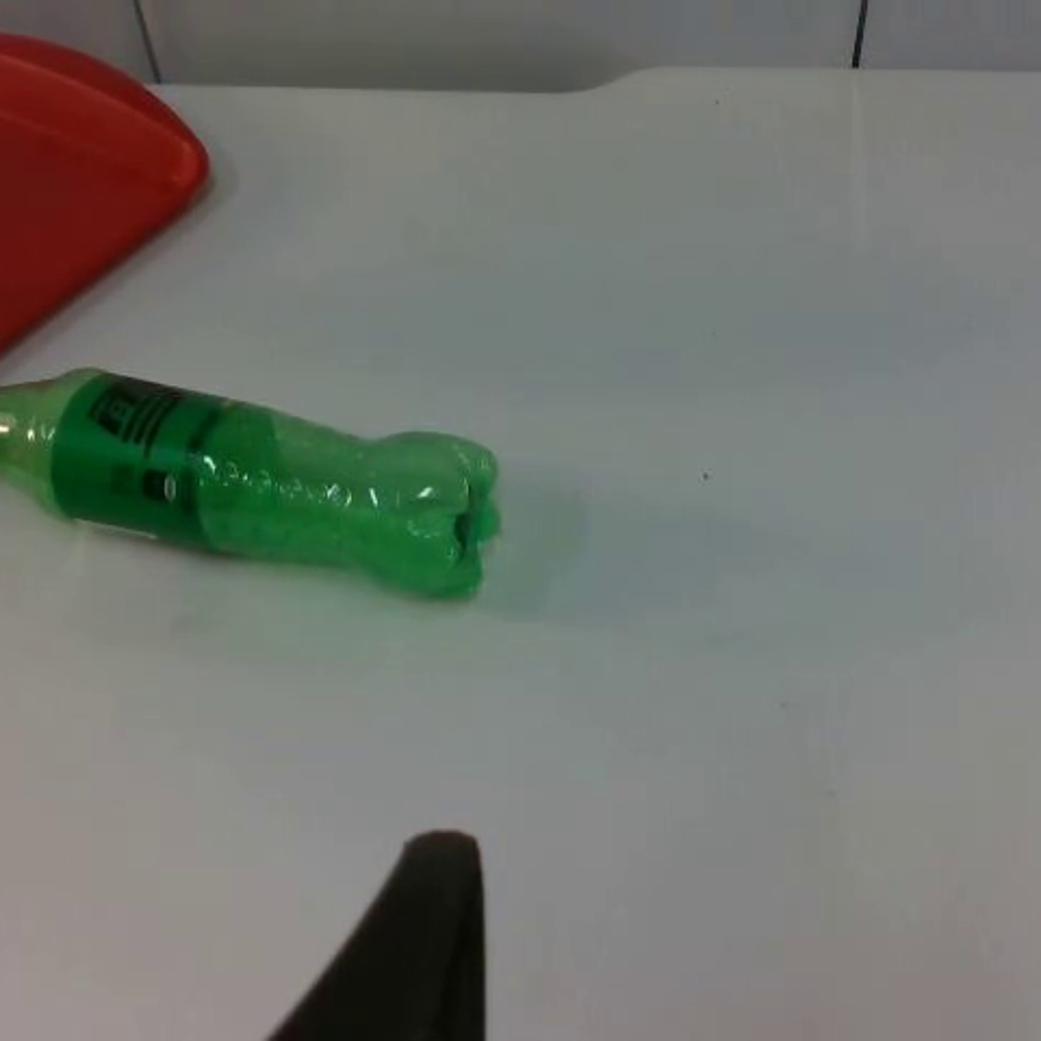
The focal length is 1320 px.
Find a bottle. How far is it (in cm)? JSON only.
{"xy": [202, 471], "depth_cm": 46.7}
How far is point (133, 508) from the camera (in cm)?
47.9
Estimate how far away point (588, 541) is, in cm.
50.9
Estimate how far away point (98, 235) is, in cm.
64.1
